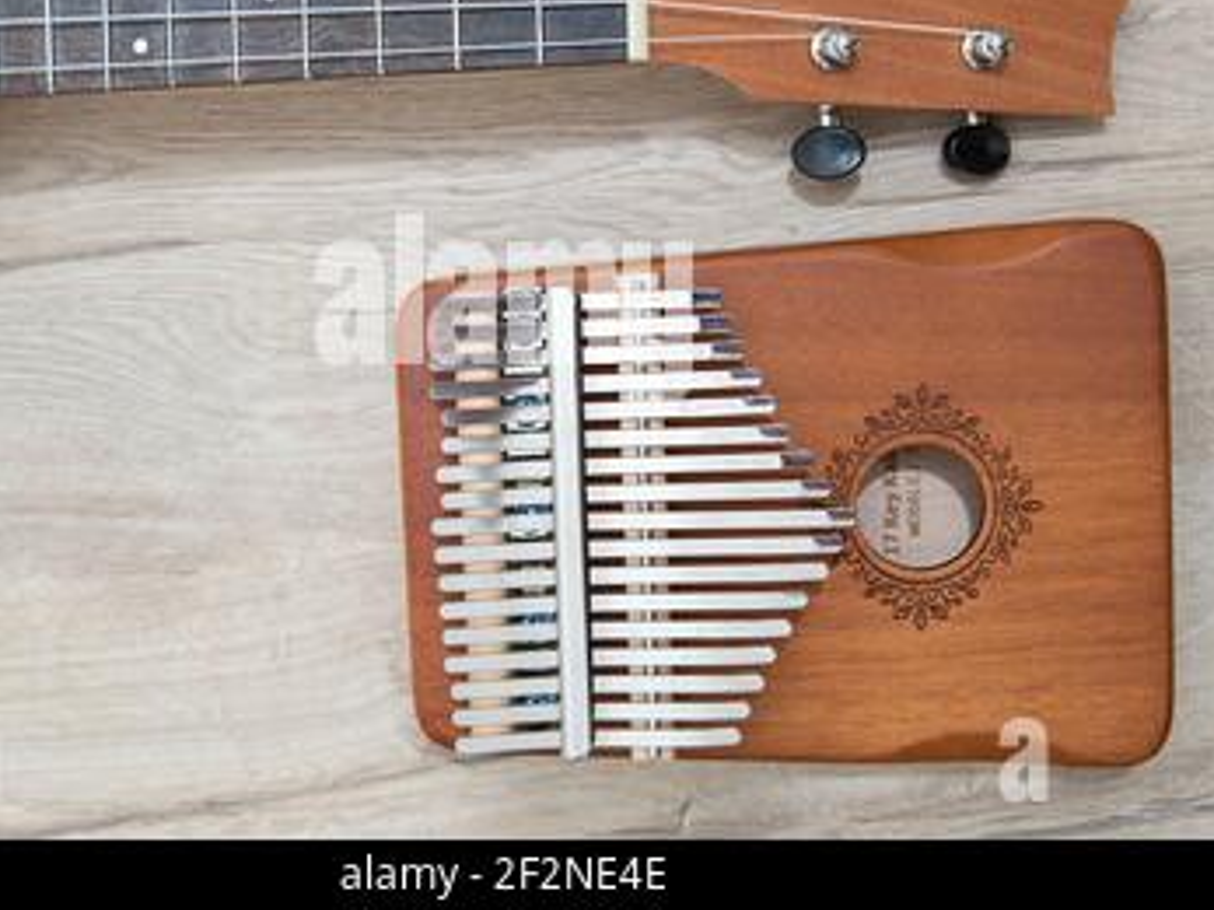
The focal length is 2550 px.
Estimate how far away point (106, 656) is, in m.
0.63
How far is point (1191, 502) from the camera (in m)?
0.62
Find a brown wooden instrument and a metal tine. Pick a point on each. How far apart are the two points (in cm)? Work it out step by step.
Brown wooden instrument: at (778, 551), depth: about 58.3 cm
Metal tine: at (722, 519), depth: about 58.1 cm
Offset in the image plane: about 1.5 cm
Depth offset = 58.3 - 58.1 = 0.2 cm
Distance = sqrt(offset in the image plane^2 + depth offset^2) = sqrt(1.5^2 + 0.2^2) = 1.5 cm
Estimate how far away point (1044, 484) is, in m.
0.59
